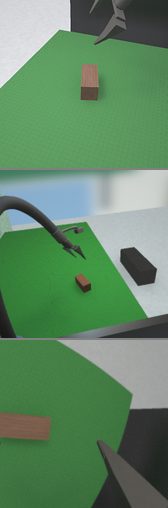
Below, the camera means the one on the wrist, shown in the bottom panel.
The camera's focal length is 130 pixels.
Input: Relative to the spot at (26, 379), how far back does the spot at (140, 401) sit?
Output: 72.3in.
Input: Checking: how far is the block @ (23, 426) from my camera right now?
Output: 9.8in.
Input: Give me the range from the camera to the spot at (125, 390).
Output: 19.1in.
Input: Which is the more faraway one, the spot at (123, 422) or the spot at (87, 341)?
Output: The spot at (87, 341).
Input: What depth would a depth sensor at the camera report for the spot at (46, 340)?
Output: 12.0in.
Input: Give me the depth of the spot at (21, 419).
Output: 9.6in.
